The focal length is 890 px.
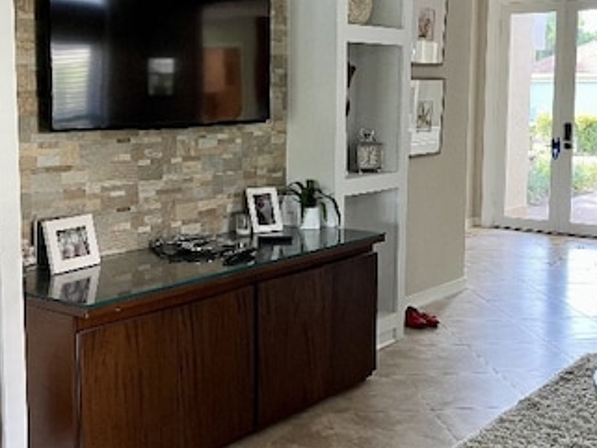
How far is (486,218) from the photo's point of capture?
8.99 m

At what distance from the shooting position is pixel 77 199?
344cm

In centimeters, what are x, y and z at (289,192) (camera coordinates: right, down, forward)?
(-5, -16, 435)

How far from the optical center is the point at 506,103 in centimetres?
872

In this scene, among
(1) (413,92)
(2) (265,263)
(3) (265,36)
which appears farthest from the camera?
(1) (413,92)

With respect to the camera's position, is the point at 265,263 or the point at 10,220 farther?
the point at 265,263

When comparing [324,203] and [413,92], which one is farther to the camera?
[413,92]

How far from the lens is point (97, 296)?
2.89 m

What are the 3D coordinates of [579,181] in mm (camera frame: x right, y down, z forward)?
(2669, -409, 8463)

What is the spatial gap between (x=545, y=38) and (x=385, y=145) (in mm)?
4312

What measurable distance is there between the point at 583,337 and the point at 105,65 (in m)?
3.16

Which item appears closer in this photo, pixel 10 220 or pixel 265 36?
pixel 10 220

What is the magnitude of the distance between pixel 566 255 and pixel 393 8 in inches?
141

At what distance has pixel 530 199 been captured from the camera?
8827 mm

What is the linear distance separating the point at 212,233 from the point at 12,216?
4.51ft

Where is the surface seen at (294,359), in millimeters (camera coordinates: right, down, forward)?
(-16, 565, 3734)

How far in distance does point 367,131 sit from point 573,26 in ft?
13.9

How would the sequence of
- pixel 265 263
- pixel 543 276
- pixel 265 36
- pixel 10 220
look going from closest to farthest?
pixel 10 220 < pixel 265 263 < pixel 265 36 < pixel 543 276

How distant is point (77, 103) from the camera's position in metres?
3.28

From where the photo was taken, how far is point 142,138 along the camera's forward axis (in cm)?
370

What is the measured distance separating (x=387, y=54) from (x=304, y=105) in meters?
0.70

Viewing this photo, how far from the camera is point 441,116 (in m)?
5.72

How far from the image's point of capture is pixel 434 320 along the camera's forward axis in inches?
207
